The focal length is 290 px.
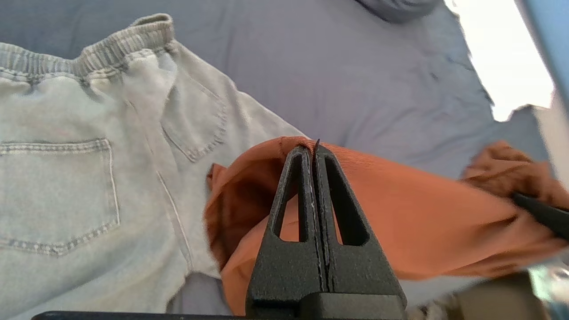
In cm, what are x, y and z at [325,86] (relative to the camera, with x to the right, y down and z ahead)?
(10.1, -19.3, 71.3)

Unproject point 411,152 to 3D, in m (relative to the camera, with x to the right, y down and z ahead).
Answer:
(0.370, -0.033, 0.835)

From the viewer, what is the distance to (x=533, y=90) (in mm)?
1265

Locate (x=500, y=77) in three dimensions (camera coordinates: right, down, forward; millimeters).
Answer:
(929, -370, 1222)

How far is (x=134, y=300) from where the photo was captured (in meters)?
0.373

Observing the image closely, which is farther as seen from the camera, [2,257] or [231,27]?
[231,27]

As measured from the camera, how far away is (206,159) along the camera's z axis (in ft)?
1.607

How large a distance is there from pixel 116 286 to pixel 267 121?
37.0cm

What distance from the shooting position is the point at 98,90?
39.9cm

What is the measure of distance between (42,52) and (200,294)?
1.398ft

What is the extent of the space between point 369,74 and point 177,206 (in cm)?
65.0

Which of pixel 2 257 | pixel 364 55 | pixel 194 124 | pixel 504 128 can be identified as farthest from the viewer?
pixel 504 128

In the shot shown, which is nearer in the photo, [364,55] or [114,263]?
[114,263]

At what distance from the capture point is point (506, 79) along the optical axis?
1.230m

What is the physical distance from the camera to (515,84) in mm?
1239

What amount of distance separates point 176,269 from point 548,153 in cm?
169.1

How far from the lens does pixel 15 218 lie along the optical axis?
34.4cm

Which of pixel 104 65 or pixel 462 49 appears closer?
pixel 104 65

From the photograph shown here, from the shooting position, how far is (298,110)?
2.121 feet

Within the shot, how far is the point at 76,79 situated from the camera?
0.395 m

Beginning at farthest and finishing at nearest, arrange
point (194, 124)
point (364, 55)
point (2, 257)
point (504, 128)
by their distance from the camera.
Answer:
point (504, 128) > point (364, 55) > point (194, 124) > point (2, 257)

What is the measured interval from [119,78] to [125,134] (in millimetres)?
84

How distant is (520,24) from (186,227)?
1764 mm
